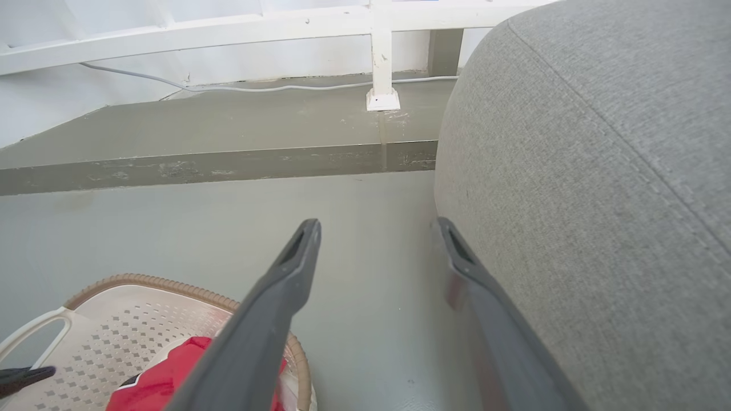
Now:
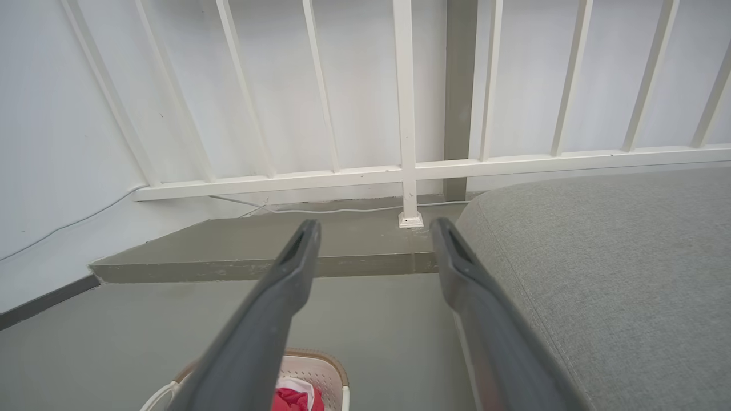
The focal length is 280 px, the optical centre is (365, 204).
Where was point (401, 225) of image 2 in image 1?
[369, 106]
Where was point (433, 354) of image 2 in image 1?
[405, 275]
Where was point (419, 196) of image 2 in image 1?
[395, 71]
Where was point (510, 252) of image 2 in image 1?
[604, 99]
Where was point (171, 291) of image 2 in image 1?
[60, 202]
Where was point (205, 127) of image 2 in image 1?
out of view
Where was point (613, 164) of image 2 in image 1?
hidden
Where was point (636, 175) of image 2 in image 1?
out of view
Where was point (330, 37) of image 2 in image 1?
out of view
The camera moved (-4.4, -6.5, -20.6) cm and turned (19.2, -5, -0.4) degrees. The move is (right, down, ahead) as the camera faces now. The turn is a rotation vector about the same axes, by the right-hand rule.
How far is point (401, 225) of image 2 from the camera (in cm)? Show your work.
In image 1: (369, 106)
Lens distortion: small
Corrected for the turn = (369, 106) rotated by (-19.2, 5, 0.4) degrees = (393, 203)
Shift in y = 203 − 225 = -22 px
Pixels from centre = 203 − 204 = -1 px
Depth = (focal length × move down − pixels from centre × move ahead) ÷ shift = (280 × (-6.5) − (-1) × (-20.6)) ÷ (-22) = (-1820 − 20.6) ÷ (-22) = -1840.6 ÷ (-22) = 83.7 cm
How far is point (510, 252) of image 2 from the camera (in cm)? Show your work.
In image 1: (604, 99)
Lens distortion: too large to triangulate
Depth ≈ 34.4 cm
